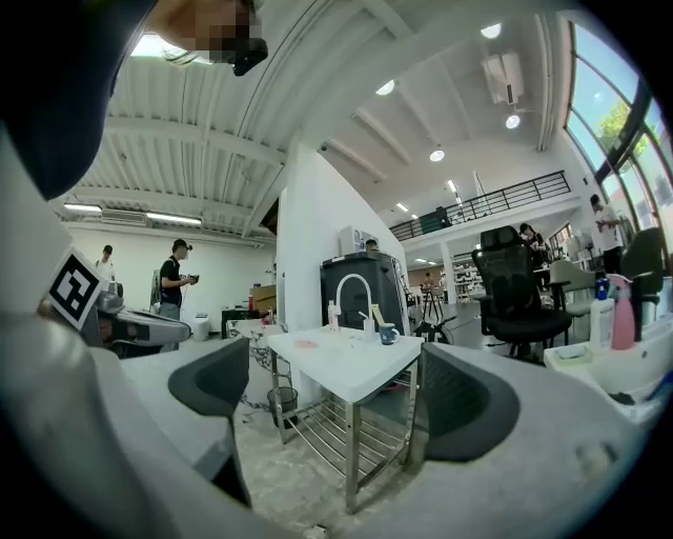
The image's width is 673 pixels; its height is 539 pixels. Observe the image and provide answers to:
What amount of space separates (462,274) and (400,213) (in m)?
3.496

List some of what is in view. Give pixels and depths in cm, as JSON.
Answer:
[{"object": "cup", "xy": [388, 333], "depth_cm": 66.9}, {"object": "table", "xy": [352, 366], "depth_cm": 47.3}]

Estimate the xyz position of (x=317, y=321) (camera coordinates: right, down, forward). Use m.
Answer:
(-0.141, 0.447, 1.234)

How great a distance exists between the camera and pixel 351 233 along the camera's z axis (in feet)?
8.529

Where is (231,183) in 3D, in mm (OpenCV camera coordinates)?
(-1716, -1379, 2216)

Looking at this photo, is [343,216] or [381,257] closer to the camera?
[381,257]

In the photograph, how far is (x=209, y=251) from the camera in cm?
362.1

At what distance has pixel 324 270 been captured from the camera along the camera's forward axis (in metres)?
1.403

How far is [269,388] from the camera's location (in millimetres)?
1012

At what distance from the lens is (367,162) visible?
18.217 ft

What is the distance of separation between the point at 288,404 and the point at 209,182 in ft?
10.392

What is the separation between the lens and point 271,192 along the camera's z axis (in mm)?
2260

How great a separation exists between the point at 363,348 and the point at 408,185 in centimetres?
658.0

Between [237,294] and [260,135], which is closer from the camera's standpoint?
[260,135]

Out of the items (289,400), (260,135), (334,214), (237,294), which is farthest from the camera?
(237,294)

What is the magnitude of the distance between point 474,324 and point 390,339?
8.982 ft

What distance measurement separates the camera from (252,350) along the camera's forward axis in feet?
3.358

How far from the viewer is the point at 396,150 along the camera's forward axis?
15.758 feet
